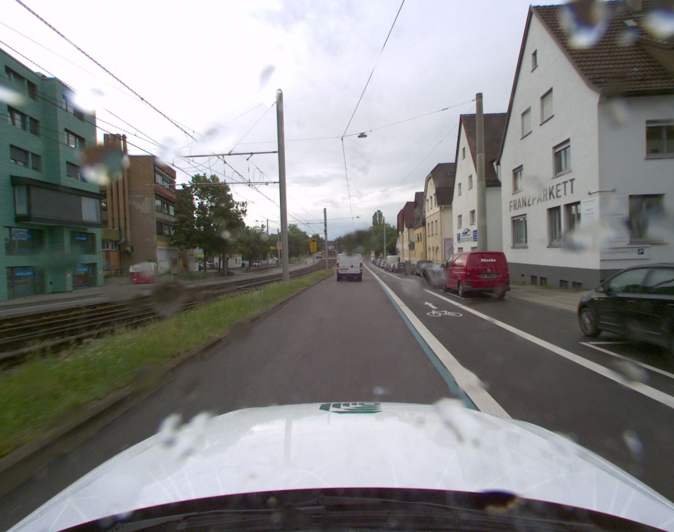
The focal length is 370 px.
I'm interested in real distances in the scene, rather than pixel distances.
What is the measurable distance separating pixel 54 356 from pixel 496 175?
28.4m

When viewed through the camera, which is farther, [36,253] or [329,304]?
[36,253]

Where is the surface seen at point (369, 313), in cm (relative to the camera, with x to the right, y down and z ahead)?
(97, 139, 1103)

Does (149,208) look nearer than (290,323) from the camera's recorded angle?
No

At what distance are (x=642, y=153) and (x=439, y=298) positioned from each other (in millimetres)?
9195

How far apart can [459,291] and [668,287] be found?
1036 centimetres

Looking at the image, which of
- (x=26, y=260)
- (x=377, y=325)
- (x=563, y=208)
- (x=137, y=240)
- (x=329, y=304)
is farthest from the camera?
(x=137, y=240)

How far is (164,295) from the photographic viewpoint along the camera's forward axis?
20059 mm

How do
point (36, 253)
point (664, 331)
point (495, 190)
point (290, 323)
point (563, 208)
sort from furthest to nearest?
point (36, 253) > point (495, 190) > point (563, 208) > point (290, 323) > point (664, 331)

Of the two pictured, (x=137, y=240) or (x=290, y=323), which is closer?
(x=290, y=323)

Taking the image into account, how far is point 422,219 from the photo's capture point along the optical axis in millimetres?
56438

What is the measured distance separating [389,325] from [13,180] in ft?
106

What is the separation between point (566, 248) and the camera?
53.6ft

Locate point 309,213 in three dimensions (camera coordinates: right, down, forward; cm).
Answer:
(-256, -473, 3438)

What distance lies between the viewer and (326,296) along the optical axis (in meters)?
16.4

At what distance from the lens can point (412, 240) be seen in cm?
7592

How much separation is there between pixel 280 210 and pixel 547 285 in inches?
545

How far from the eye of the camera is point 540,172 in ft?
60.5

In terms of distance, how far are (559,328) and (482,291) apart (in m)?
6.63

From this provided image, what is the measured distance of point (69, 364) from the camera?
212 inches

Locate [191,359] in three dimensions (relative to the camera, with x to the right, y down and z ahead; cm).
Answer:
(-218, 139, 570)

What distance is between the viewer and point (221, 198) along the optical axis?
174 ft

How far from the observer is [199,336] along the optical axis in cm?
710
